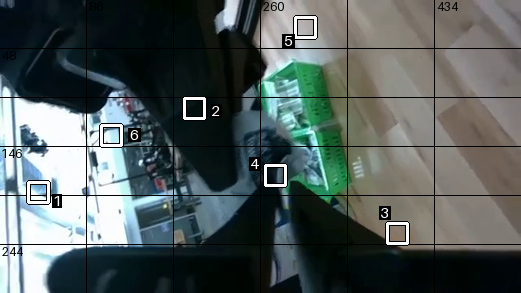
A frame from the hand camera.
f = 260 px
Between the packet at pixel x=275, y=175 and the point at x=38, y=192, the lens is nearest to the packet at pixel x=275, y=175.
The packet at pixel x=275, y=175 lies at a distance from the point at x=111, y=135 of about 435 cm.
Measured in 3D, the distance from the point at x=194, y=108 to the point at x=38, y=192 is 429 cm.
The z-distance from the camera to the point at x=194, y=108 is 10 cm.
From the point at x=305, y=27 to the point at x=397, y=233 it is 35 cm.
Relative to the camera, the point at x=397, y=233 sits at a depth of 37 cm.
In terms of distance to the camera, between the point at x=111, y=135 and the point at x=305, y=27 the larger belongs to the point at x=111, y=135.
